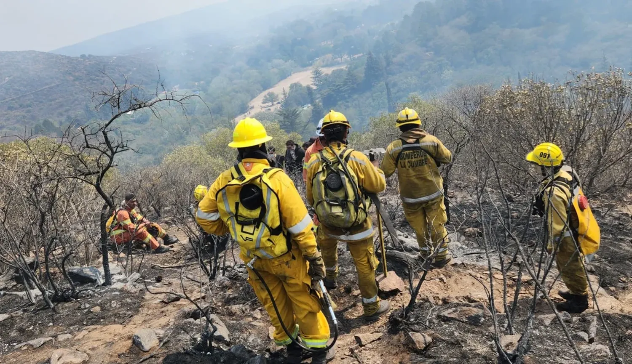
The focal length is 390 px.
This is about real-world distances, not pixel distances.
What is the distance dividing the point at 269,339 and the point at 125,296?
2.08 m

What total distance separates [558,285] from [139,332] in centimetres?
452

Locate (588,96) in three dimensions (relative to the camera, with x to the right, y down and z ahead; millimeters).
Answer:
(4715, -1480, 6684)

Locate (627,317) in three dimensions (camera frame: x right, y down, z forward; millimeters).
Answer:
(2654, 1152, 3289)

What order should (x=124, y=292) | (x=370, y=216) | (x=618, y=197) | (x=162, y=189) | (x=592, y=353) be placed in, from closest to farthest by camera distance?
(x=592, y=353) < (x=370, y=216) < (x=124, y=292) < (x=618, y=197) < (x=162, y=189)

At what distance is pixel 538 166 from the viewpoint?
3.86 m

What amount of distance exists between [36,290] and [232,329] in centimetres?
292

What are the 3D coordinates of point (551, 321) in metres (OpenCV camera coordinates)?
(1.94, 1.15, 3.18)

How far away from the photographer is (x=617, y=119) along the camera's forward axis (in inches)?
259

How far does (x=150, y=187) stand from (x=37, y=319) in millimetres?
9304

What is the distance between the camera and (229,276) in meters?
4.97

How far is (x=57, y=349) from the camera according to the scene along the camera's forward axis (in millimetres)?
3223

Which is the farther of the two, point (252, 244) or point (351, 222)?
point (351, 222)

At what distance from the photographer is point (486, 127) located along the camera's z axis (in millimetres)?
8492

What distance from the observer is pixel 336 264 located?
14.3ft

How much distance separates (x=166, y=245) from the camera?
27.2ft

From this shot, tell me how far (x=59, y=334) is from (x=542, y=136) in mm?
7741

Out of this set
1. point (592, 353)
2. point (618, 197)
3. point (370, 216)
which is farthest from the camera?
point (618, 197)

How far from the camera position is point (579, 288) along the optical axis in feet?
11.9

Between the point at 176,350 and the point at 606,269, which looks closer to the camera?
the point at 176,350

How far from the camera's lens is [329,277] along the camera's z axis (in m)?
4.38

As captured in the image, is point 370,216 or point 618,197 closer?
point 370,216

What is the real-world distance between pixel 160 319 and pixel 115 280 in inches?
69.3
